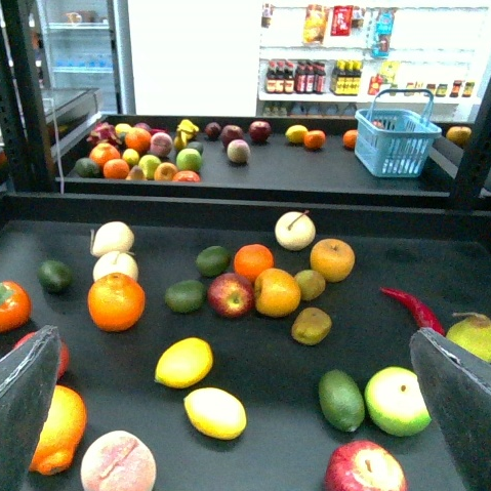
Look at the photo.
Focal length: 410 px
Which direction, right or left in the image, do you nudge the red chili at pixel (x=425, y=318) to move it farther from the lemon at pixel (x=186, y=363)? Right
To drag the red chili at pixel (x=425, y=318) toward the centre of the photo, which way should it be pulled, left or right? Left
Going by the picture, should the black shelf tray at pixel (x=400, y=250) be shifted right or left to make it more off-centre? Right
